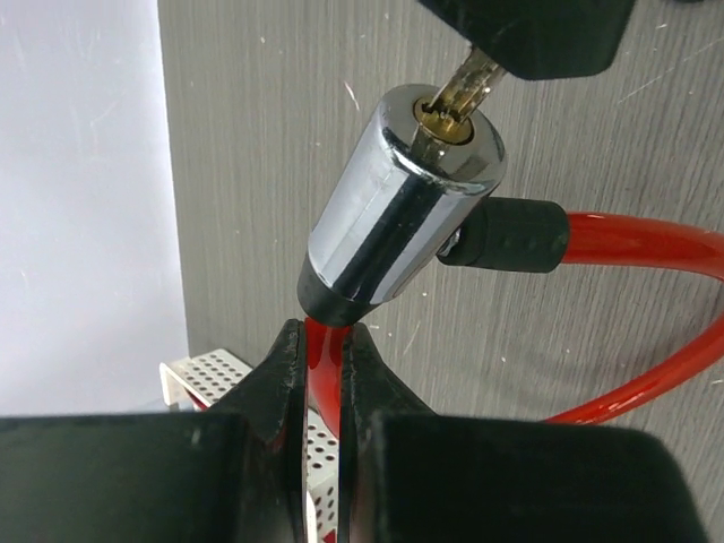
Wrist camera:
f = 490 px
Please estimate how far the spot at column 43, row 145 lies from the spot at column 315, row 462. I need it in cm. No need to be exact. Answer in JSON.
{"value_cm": 60}
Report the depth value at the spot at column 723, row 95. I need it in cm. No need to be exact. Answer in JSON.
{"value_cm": 22}
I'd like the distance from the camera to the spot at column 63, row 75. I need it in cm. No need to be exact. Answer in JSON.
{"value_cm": 52}
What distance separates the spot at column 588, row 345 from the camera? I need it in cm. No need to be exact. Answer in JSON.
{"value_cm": 29}
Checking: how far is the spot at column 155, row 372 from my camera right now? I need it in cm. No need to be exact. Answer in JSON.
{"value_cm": 72}
